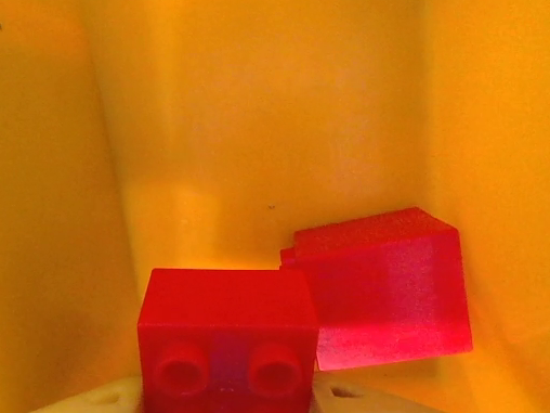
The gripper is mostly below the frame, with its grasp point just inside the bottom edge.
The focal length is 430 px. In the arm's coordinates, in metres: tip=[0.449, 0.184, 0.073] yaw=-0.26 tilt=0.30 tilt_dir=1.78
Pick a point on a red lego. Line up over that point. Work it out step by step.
Red lego: pixel (228, 337)
Spot straight below the gripper: (224, 397)
Gap right in the picture ≈ 0.002 m
Gap up in the picture ≈ 0.019 m
Picture right, in the arm's axes = (cos(yaw), sin(yaw)) = (cos(-0.26), sin(-0.26)) = (0.966, -0.257)
Picture up, in the arm's axes = (-sin(yaw), cos(yaw)) = (0.257, 0.966)
Move = gap right × picture right + gap up × picture up = 0.002 × (0.966, -0.257) + 0.019 × (0.257, 0.966) = (0.007, 0.018) m
Target = tip + move = (0.449, 0.184) + (0.007, 0.018) = (0.456, 0.202) m
Distance to move = √(0.007² + 0.018²) = 0.019 m
Lined up before moving (within 0.02 m)? 0.019 < 0.02, so yes
